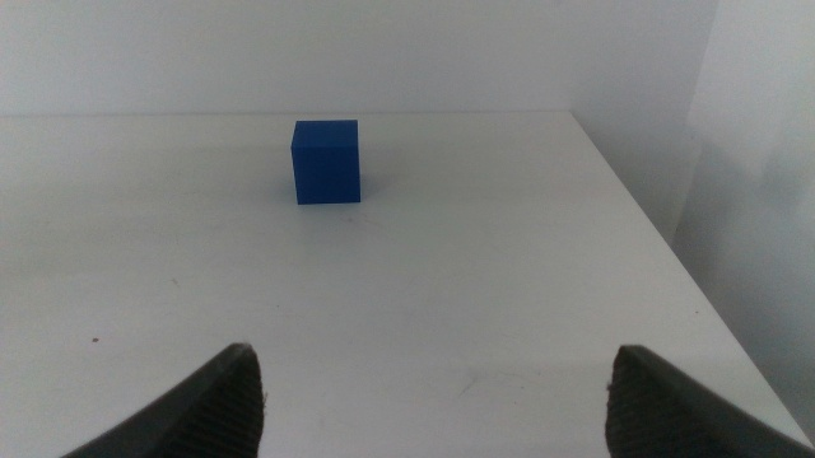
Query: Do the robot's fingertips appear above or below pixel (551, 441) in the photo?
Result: above
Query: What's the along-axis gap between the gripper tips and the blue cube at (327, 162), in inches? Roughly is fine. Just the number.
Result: 13
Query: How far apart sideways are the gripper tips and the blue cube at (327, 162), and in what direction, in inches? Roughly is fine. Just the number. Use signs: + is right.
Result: -3
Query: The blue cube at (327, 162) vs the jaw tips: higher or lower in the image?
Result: higher
